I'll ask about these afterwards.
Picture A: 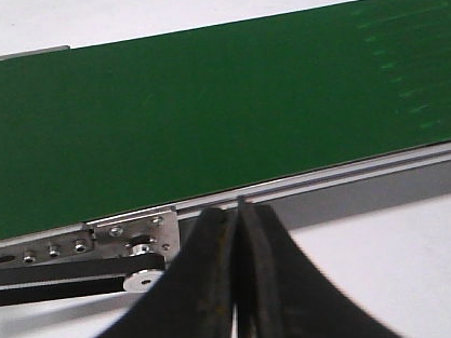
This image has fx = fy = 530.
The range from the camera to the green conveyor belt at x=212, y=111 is 36.5 cm.
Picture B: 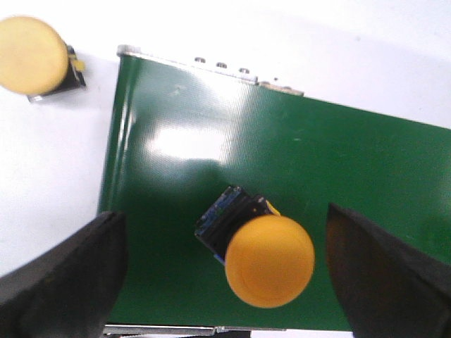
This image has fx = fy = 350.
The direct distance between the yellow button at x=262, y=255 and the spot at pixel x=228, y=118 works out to 9.8 cm.
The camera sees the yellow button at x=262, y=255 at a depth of 13.4 cm.
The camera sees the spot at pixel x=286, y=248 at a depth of 13.6 cm.
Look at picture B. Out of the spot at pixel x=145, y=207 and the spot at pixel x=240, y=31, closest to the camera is the spot at pixel x=145, y=207.
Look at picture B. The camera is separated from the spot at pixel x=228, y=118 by 20.9 cm.
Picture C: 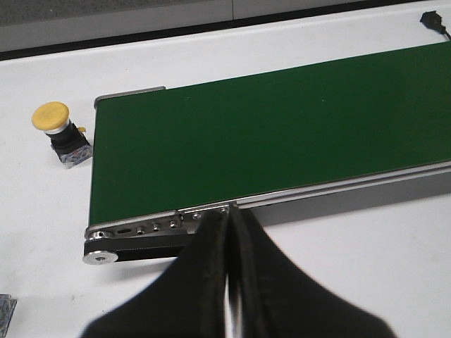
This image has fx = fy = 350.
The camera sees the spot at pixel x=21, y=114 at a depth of 47.5 cm.
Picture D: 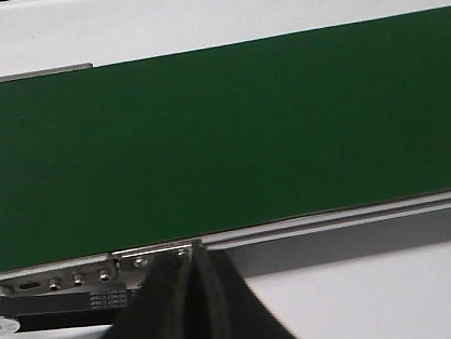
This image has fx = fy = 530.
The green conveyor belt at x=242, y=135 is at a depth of 34.7 cm.
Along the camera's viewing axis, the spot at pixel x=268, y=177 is 32.8 cm out.
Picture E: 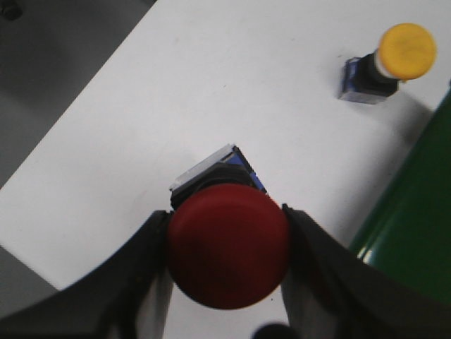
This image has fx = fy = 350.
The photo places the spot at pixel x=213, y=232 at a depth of 10.2 cm.
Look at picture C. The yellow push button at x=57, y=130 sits 37.0 cm from the camera.
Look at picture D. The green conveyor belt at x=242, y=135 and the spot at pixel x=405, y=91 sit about 11.5 cm from each other.
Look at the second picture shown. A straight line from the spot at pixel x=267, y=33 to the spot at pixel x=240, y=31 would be 2.3 cm long.
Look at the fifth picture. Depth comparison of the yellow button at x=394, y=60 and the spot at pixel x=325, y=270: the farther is the yellow button at x=394, y=60.
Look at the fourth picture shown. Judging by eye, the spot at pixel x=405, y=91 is 36.7 cm from the camera.
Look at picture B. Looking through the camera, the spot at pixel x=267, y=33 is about 28.0 cm away.
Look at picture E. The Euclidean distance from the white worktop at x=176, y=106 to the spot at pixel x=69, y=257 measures 14.7 cm.
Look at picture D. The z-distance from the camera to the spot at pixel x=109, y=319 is 31.0 cm.
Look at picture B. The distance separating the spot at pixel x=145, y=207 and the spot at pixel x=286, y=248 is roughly 9.7 cm.
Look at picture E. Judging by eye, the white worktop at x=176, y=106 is 29.3 cm from the camera.
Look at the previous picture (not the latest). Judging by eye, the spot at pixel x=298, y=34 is 39.9 cm from the camera.
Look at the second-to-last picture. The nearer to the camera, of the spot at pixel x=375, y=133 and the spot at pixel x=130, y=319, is the spot at pixel x=130, y=319.
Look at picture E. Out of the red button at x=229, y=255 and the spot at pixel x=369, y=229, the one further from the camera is the spot at pixel x=369, y=229.
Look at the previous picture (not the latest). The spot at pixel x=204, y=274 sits 10.0 cm from the camera.
